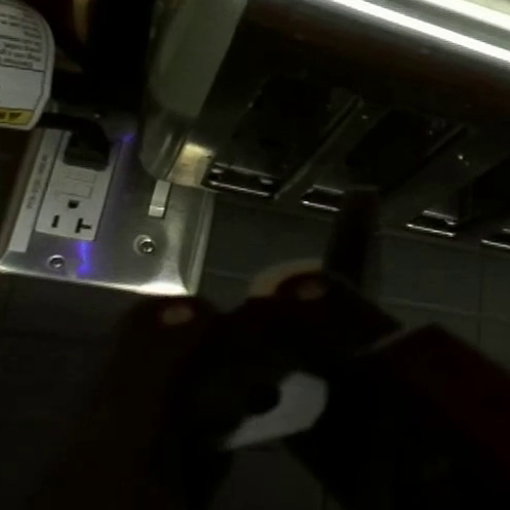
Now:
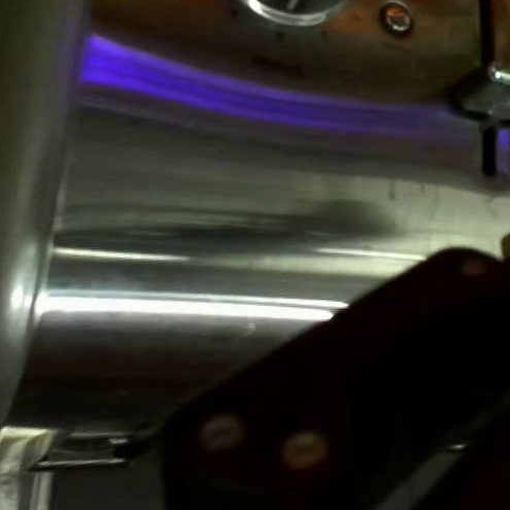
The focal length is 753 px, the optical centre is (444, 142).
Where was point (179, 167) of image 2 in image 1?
out of view
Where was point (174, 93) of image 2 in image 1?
out of view
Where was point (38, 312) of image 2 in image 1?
out of view
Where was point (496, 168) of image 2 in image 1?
out of view
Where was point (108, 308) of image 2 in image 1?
out of view
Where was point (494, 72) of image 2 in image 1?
out of view
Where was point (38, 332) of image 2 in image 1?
out of view
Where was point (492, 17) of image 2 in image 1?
out of view
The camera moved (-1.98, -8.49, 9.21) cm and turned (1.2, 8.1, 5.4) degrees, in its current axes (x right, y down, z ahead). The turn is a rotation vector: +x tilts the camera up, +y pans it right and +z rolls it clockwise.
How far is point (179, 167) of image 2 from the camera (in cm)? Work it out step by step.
Match in image 1: out of view, so can't triangulate
Depth by eye ≈ 17.7 cm
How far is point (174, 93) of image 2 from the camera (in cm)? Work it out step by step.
Match in image 1: out of view, so can't triangulate
Depth by eye ≈ 17.8 cm
